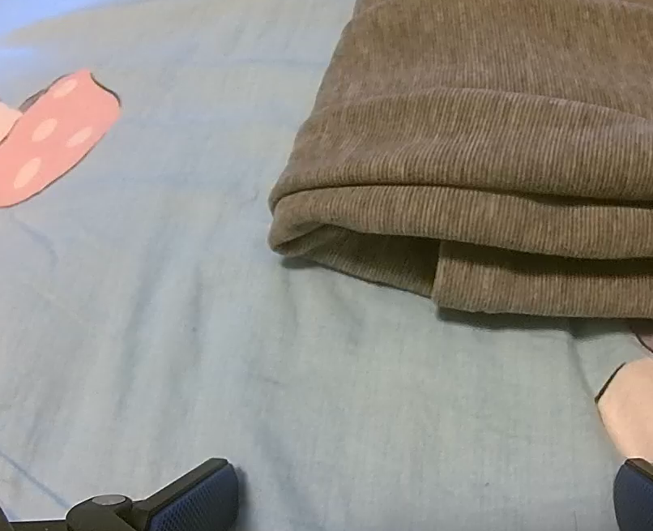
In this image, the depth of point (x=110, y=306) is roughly 0.222 meters.
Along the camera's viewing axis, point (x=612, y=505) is 0.152 meters out.
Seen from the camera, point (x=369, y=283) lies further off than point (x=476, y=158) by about 0.043 meters.
